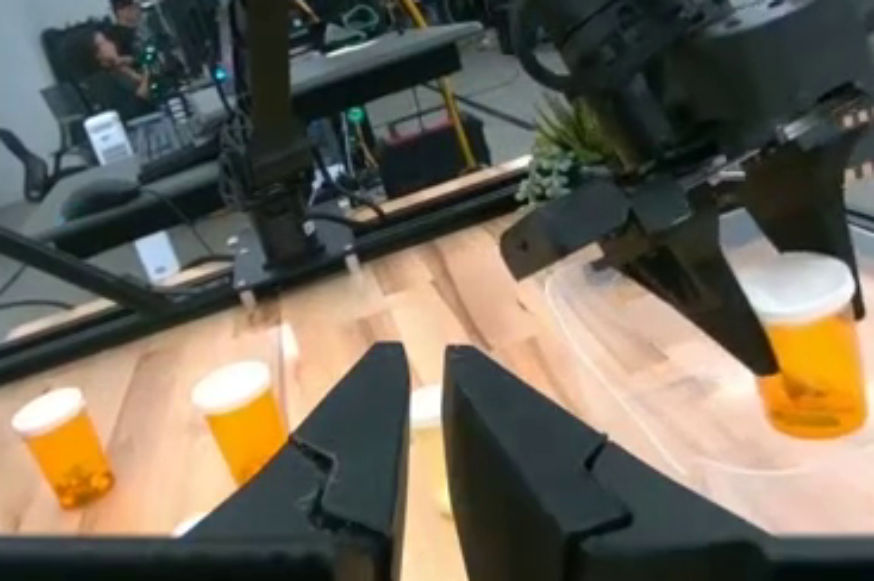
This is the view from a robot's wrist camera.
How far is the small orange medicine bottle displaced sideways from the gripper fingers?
0.168 metres to the right.
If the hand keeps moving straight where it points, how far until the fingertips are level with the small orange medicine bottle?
0.169 metres.
